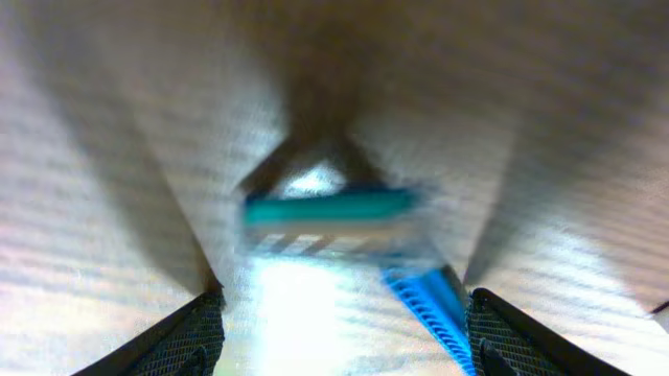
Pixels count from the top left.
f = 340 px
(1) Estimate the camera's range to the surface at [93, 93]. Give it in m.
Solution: I'd say 0.056 metres.
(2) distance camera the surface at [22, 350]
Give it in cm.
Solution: The depth is 10.2 centimetres.
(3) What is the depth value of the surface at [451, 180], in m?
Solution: It's 0.074 metres away.
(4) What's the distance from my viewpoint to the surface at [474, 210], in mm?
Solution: Its depth is about 81 millimetres.
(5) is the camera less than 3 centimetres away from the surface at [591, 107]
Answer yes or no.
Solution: no
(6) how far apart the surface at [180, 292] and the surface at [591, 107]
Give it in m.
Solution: About 0.105 metres, straight-line.
